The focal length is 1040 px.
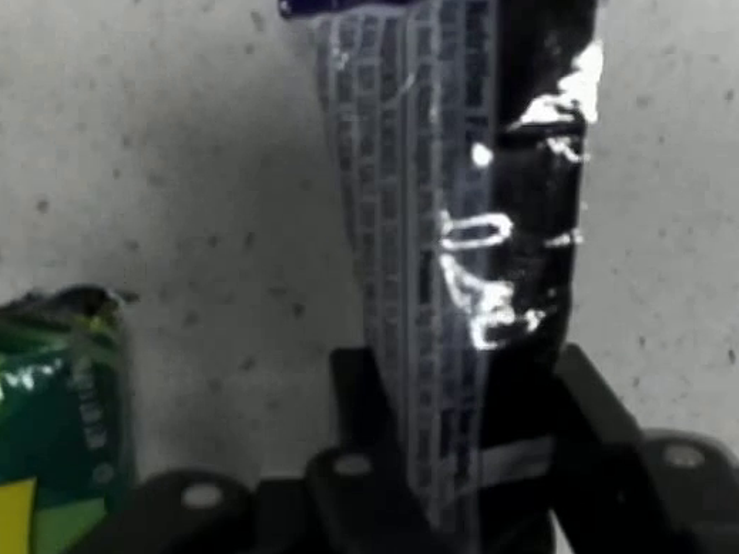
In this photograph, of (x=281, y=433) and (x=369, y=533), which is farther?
(x=281, y=433)

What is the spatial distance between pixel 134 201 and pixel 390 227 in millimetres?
57

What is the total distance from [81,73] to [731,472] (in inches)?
4.67

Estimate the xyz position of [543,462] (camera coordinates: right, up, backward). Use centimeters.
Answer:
(2.6, -2.8, -15.9)

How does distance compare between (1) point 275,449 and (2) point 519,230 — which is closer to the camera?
(2) point 519,230

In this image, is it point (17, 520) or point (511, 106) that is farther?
point (17, 520)

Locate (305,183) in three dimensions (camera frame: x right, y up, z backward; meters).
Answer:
(-0.011, 0.016, -0.182)

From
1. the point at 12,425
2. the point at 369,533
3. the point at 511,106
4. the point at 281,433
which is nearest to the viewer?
the point at 369,533

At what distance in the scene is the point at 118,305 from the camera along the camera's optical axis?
18.5cm

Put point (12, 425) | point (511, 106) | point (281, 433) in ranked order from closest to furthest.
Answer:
point (511, 106) < point (12, 425) < point (281, 433)

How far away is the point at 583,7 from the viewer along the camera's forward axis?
0.140 meters

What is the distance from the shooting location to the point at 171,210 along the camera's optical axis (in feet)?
0.599

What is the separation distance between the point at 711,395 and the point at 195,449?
0.312 feet

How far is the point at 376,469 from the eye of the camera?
0.416 feet

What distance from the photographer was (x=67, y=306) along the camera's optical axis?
0.179 metres

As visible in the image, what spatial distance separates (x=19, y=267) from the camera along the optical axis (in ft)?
0.607

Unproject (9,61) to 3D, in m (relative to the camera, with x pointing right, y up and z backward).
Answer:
(-0.062, 0.037, -0.175)

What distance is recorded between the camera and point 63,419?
0.171 meters

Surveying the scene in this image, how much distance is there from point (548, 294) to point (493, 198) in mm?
17

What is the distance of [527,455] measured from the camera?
158 millimetres

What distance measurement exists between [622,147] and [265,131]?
61 millimetres

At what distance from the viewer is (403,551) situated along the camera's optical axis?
102 mm

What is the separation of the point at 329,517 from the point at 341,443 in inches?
0.80
